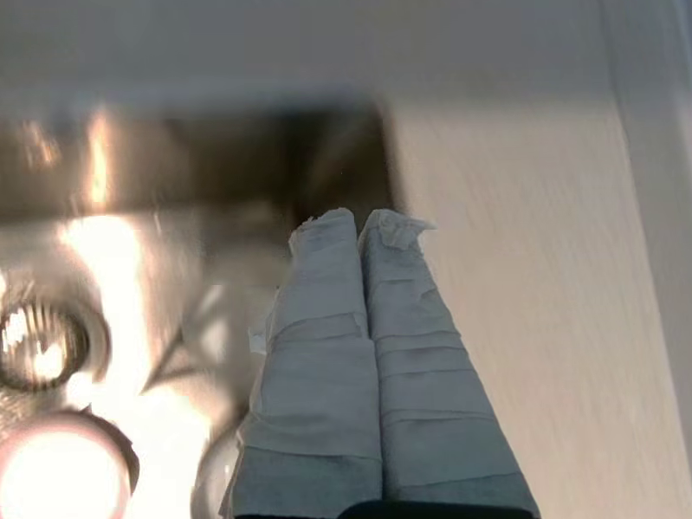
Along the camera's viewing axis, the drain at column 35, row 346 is 48 centimeters out.
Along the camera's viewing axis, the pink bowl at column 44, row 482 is 46 centimeters out.
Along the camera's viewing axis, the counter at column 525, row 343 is 36 centimeters out.
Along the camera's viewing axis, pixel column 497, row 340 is 35 centimeters out.
